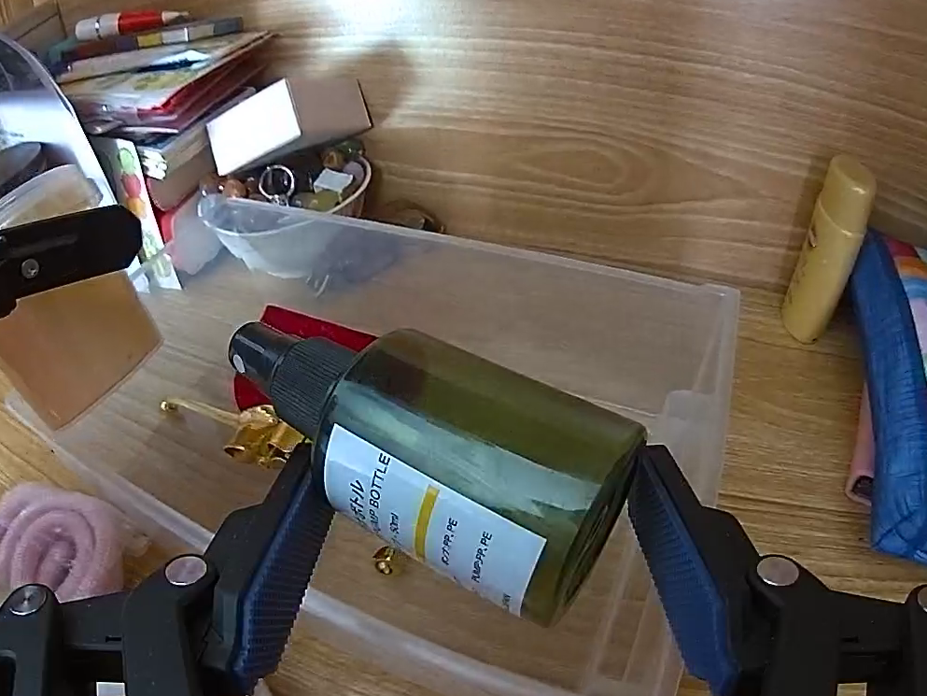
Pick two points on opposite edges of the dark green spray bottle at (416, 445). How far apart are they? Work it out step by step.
Real span ≈ 3.7 cm
Edge pixels: (378, 535), (459, 348)
Apparent span = sqrt((459 - 378)^2 + (535 - 348)^2) = 204 px
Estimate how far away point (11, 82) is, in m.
0.255
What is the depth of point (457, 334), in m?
0.275
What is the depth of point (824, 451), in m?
0.238
